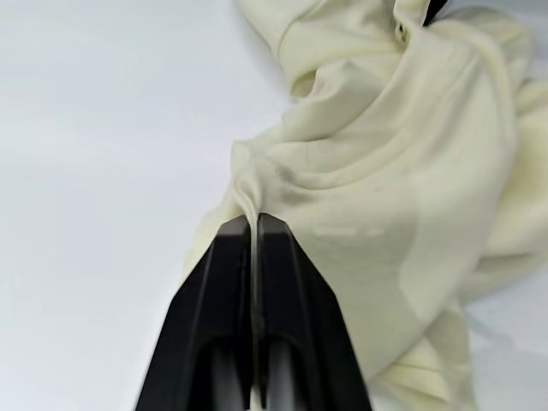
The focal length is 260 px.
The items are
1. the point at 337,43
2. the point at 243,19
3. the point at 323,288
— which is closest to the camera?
the point at 323,288

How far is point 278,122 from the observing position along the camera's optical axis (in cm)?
16.9

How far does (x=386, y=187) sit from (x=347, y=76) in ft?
0.203

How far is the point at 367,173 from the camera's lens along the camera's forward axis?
13.3cm

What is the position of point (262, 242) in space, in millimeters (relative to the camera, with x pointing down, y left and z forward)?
(7, 3, 73)

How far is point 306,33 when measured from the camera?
160 mm

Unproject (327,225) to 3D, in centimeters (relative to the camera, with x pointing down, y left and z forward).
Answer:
(0.3, -2.5, 11.8)

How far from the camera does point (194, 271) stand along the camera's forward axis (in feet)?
0.217

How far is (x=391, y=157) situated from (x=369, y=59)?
63 millimetres

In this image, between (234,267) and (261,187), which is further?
(261,187)

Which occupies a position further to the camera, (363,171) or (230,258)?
(363,171)

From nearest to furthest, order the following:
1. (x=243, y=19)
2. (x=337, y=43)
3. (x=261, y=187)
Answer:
(x=261, y=187), (x=337, y=43), (x=243, y=19)

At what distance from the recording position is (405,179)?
0.128m

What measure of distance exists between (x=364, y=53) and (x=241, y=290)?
0.160 m

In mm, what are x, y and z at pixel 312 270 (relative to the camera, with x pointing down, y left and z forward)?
(13, -10, 67)

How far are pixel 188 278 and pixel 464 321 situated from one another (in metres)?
0.128

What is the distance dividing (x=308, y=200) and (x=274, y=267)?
0.066 metres

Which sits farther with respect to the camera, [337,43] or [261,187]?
[337,43]

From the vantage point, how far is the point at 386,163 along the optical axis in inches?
5.26

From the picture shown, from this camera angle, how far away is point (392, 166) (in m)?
0.132

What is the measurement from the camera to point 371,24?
0.164 meters

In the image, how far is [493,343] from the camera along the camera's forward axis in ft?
0.399

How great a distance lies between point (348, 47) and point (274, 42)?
0.158 feet
